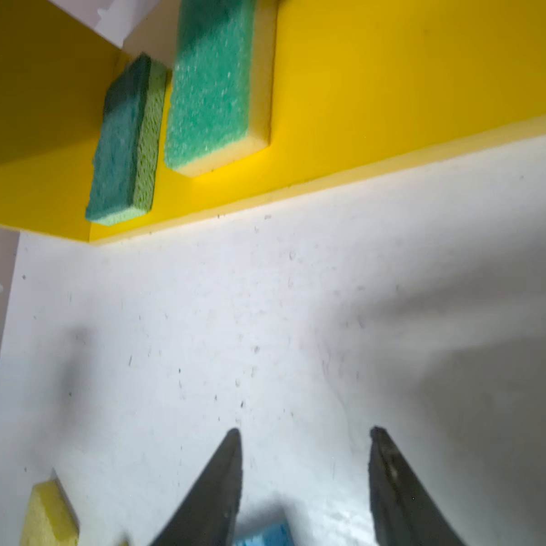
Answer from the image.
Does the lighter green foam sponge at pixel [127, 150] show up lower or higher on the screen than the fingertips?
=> higher
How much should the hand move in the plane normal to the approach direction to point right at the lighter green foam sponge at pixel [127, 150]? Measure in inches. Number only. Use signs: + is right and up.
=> (-5.2, 2.4)
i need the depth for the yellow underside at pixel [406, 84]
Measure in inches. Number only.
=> 4.7
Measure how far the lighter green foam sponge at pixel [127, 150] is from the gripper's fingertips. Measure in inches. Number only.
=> 8.9
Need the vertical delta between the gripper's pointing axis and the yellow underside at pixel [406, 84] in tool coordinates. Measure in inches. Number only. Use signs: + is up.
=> 3.7
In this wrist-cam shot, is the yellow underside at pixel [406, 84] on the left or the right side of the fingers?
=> right
